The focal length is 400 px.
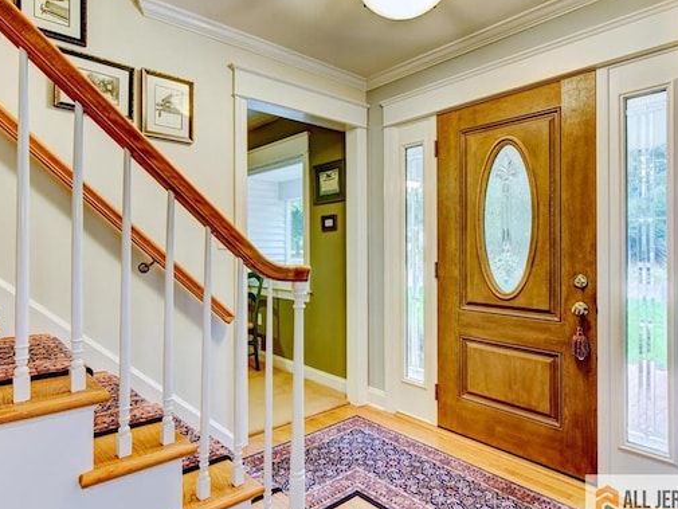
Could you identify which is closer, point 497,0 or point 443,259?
point 497,0

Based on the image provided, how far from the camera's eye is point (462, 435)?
252cm

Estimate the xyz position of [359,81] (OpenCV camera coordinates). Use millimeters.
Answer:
(146, -1278, 2943)

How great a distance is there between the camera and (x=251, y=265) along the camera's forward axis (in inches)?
55.4

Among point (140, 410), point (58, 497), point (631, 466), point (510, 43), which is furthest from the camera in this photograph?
point (510, 43)

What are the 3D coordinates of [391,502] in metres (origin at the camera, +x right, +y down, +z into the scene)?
(0.24, 1.13, 1.87)

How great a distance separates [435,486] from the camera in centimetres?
199

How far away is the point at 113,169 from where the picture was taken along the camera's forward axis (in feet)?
6.12

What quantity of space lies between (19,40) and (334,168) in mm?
2494

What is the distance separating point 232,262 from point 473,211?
1.47 metres

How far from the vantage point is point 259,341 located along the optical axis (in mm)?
4173

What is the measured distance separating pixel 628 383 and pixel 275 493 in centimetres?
171

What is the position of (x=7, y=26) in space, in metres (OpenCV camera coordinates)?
(-0.77, -0.53, 0.90)

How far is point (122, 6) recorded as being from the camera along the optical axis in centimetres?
191

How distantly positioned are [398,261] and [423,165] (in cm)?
68

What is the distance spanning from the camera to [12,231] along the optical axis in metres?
1.60

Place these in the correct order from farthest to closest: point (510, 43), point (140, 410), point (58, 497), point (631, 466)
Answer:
1. point (510, 43)
2. point (631, 466)
3. point (140, 410)
4. point (58, 497)

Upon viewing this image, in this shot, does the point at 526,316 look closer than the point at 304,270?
No

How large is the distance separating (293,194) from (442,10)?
2841 mm

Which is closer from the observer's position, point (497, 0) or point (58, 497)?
point (58, 497)

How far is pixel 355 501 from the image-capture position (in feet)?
6.17

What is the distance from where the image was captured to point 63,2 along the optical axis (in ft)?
5.67

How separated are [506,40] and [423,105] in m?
0.59
